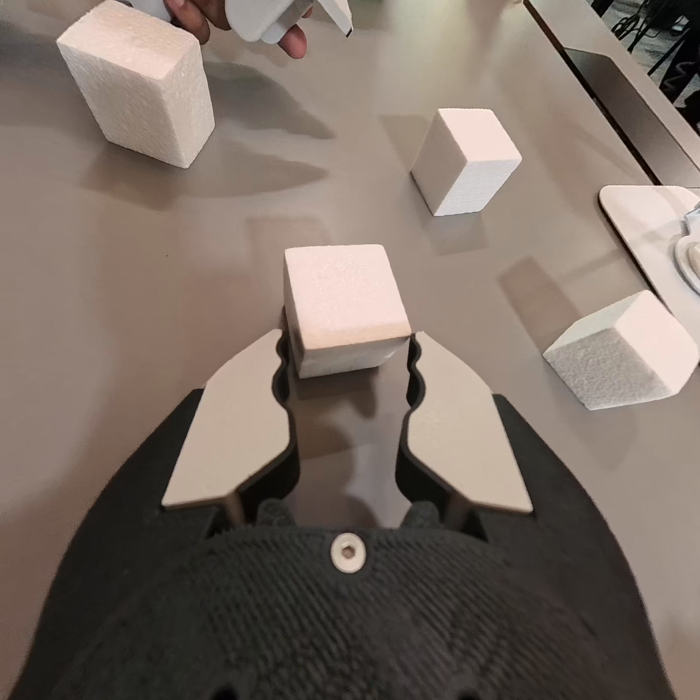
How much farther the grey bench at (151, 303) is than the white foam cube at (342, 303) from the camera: 1.1 inches.
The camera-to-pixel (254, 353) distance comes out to 4.3 inches.
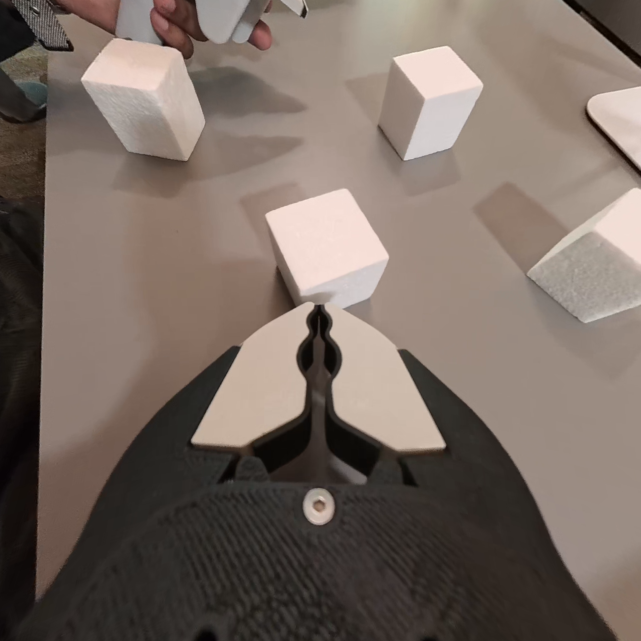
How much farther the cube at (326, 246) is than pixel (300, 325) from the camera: 1.0 inches.
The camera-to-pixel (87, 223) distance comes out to 7.5 inches.
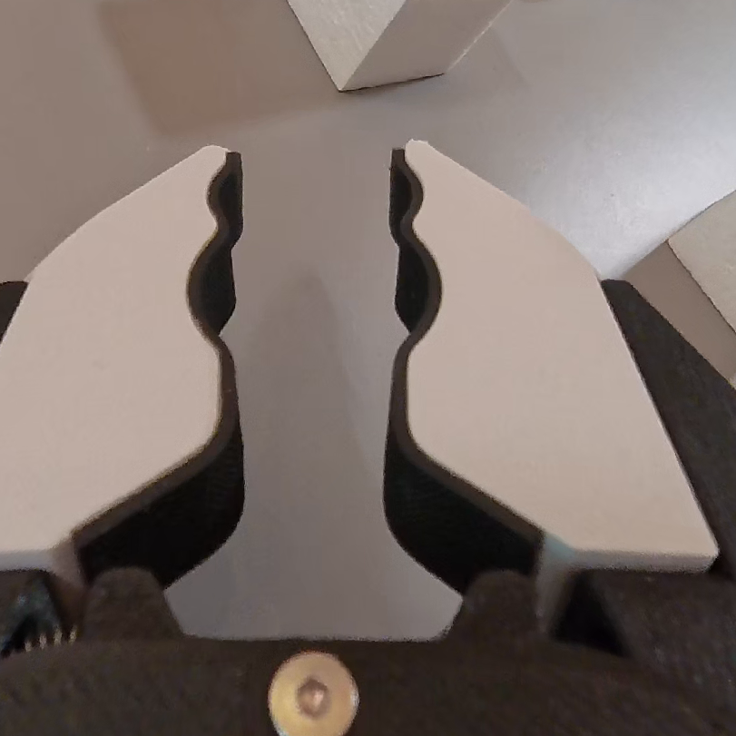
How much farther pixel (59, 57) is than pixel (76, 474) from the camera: 4.2 inches.
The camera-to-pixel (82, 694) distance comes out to 2.2 inches.
